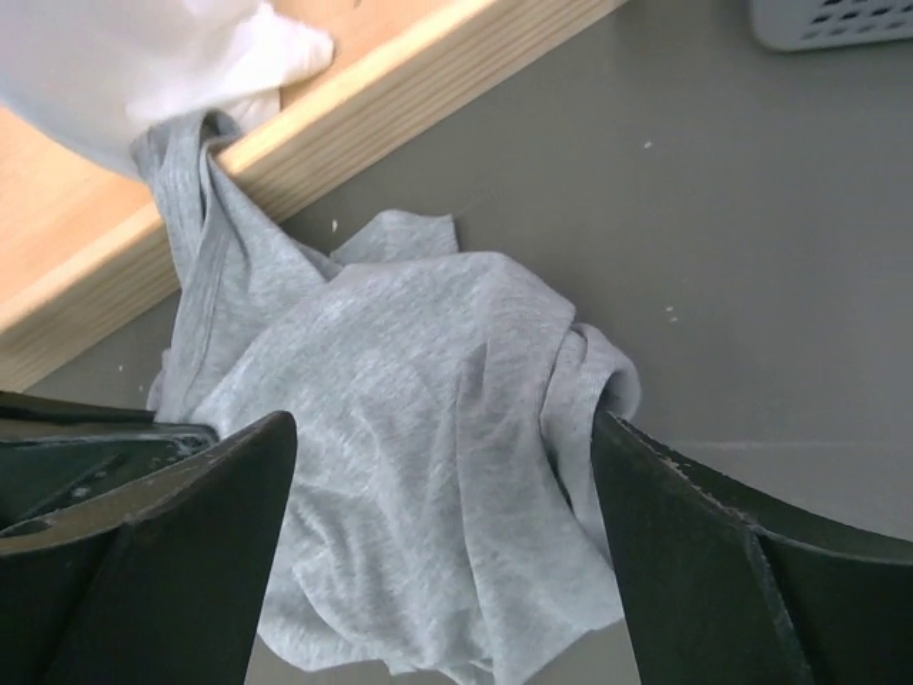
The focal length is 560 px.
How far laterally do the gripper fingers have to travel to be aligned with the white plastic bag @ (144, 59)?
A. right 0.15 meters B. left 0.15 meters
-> B
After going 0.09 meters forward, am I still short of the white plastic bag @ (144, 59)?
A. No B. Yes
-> B
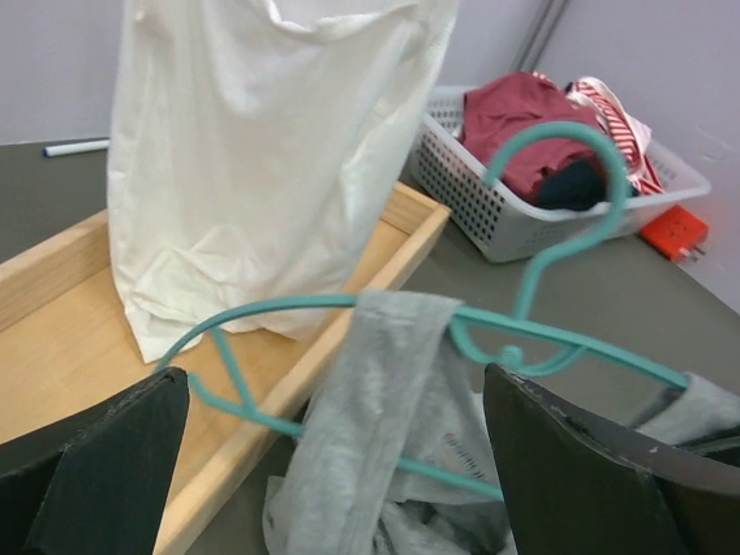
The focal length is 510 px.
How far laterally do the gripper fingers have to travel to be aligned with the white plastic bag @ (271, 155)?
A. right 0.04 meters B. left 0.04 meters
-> B
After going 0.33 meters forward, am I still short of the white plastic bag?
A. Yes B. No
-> B
